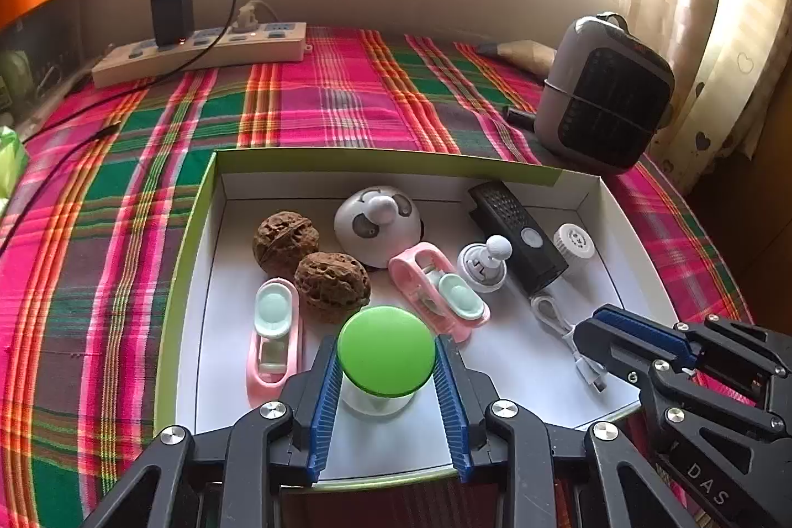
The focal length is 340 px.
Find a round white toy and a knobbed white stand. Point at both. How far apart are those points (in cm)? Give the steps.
Round white toy: at (378, 225), depth ≈ 15.7 cm
Knobbed white stand: at (483, 261), depth ≈ 15.5 cm
Difference in the image plane ≈ 5.2 cm
Depth difference = 15.7 − 15.5 = 0.2 cm
Straight-line distance = √(difference in the image plane² + depth difference²) = √(5.2² + 0.2²) = 5.2 cm
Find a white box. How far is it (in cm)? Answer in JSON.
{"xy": [210, 225], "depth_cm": 14.6}
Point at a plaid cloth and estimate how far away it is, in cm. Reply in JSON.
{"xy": [331, 98], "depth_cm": 25.8}
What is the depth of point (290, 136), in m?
0.218
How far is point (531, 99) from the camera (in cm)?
34.6
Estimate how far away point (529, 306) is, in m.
0.167
